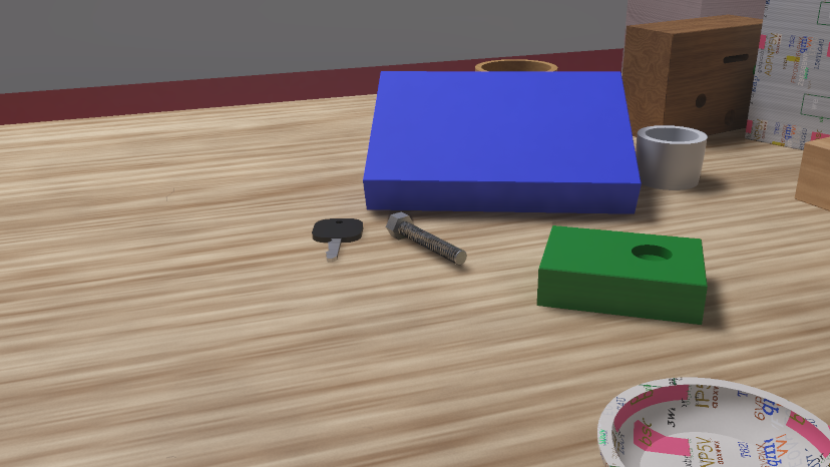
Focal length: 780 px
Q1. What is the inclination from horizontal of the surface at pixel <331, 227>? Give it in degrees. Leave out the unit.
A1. 1

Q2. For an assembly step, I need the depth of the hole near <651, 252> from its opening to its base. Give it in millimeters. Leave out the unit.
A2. 5

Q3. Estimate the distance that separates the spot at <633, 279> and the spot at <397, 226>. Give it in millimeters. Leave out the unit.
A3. 136

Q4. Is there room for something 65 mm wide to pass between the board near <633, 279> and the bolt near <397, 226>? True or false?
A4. False

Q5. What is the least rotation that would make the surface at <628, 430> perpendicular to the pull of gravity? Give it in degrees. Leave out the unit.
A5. 48

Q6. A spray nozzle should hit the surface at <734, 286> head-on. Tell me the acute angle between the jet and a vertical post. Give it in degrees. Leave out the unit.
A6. 0

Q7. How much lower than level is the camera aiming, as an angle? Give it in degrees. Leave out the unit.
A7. 23

